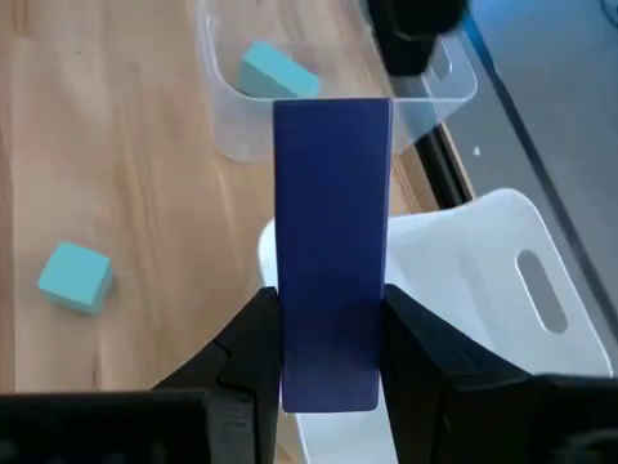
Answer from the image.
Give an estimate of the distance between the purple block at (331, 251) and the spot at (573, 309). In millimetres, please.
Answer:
237mm or so.
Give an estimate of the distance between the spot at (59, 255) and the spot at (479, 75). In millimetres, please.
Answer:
2076mm or so.
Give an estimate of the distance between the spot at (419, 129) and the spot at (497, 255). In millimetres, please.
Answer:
116mm or so.
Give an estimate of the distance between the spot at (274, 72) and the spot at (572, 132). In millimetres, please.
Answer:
2113mm or so.
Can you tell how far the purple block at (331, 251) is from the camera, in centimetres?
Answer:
Roughly 10cm.
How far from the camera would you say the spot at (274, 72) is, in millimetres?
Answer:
Roughly 324mm.
